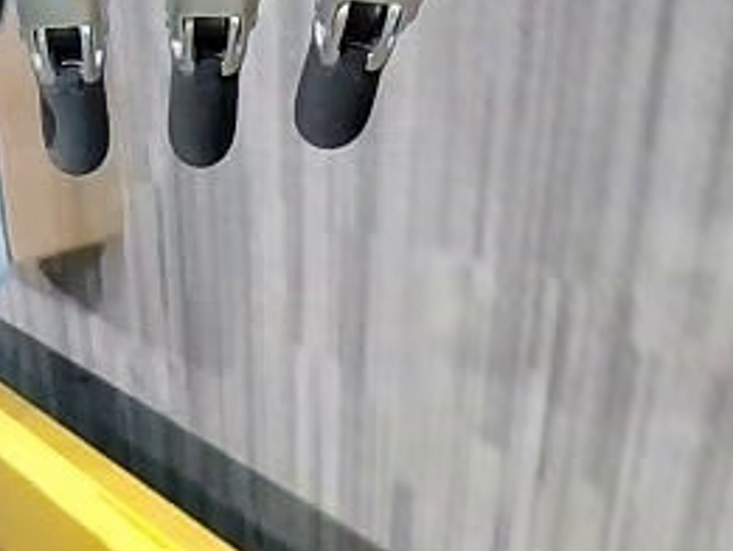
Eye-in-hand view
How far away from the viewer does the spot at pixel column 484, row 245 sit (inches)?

It's roughly 26.5in from the lens.

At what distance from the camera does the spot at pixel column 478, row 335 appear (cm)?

Somewhere near 70.1cm.

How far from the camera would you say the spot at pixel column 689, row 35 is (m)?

I'd say 0.544m.

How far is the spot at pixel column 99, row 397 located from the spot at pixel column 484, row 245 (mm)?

approx 635mm

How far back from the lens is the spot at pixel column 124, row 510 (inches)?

It's roughly 32.4in from the lens.

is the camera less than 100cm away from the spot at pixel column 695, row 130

yes

